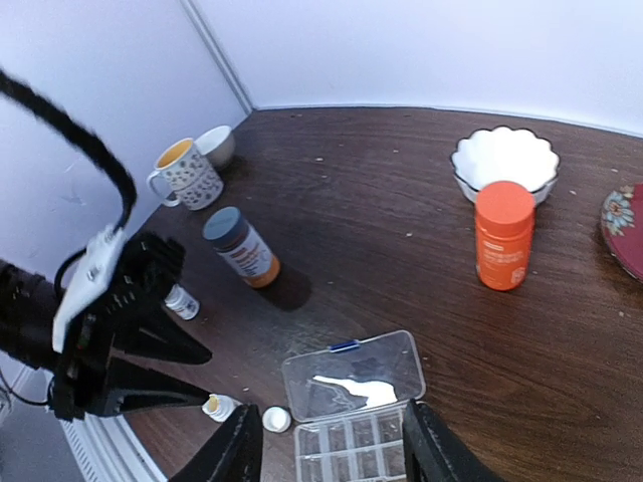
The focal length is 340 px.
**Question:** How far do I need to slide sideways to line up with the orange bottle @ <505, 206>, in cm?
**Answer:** 14.6 cm right.

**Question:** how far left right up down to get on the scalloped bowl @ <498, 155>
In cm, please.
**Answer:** 23.0 cm right, 2.5 cm up.

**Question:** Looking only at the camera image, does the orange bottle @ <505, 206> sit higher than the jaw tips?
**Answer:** Yes.

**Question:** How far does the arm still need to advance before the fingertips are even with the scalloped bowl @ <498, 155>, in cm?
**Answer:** About 36.2 cm.

